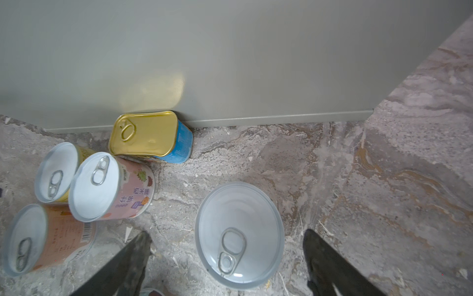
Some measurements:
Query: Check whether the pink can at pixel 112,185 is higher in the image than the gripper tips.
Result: yes
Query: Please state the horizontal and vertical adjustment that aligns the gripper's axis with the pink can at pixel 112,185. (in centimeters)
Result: 12.5 left; 3.5 down
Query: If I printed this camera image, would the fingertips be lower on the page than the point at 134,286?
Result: no
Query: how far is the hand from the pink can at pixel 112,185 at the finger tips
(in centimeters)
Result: 15.6
